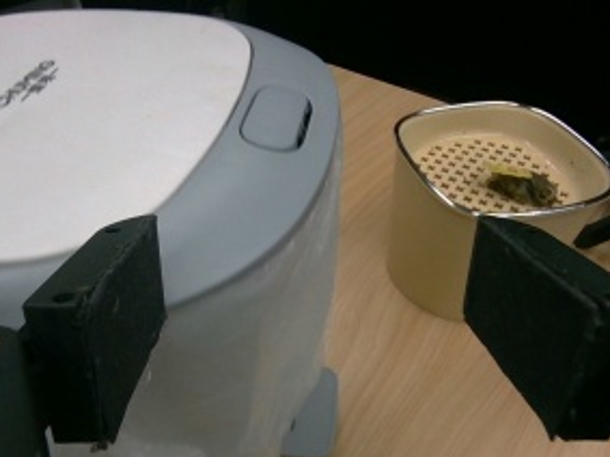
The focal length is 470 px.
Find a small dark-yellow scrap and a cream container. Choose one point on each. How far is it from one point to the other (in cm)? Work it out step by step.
Small dark-yellow scrap: at (520, 186), depth ~ 34.7 cm
Cream container: at (430, 248), depth ~ 35.7 cm
Difference in the image plane ~ 8.0 cm
Depth difference = 35.7 - 34.7 = 1.0 cm
Total distance = sqrt(difference in the image plane**2 + depth difference**2) = sqrt(8.0**2 + 1.0**2) = 8.1 cm
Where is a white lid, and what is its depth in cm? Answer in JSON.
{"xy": [44, 130], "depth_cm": 15.8}
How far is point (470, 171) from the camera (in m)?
0.379
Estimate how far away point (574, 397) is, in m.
0.076
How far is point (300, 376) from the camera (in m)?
0.194
